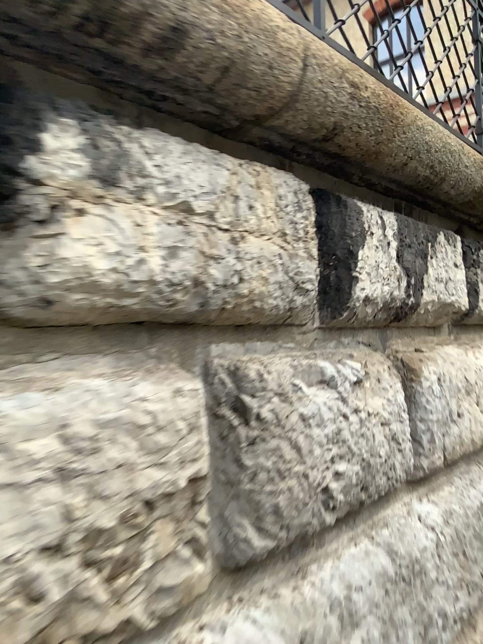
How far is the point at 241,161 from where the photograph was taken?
3.35ft

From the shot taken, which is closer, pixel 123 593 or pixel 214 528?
pixel 123 593

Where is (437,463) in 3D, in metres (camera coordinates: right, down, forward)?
(0.58, 0.44, 1.58)

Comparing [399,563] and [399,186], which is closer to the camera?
[399,563]

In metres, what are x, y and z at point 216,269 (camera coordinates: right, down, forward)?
(-0.04, -0.08, 0.93)

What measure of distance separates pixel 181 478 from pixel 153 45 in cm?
64

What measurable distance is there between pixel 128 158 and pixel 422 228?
1097 millimetres

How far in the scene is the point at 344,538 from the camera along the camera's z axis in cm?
122

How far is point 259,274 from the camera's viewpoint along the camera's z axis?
1024 mm

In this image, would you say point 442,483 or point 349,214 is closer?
point 349,214

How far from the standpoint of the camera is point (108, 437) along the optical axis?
73cm

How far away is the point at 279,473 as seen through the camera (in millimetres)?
995

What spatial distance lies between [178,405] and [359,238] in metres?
0.72

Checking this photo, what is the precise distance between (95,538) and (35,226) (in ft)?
1.37

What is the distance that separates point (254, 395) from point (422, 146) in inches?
34.9

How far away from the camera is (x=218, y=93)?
3.04 feet

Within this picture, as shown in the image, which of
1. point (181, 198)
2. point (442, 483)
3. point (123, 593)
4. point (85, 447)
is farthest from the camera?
point (442, 483)

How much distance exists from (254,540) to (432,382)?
0.86 meters

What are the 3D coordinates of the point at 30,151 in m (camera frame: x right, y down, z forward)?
(-0.28, -0.22, 0.72)

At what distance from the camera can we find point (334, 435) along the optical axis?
114 cm

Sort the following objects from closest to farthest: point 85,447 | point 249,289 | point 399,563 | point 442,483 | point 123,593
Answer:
point 85,447, point 123,593, point 249,289, point 399,563, point 442,483

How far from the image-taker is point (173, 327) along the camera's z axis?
0.99m

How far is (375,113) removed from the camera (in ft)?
3.95
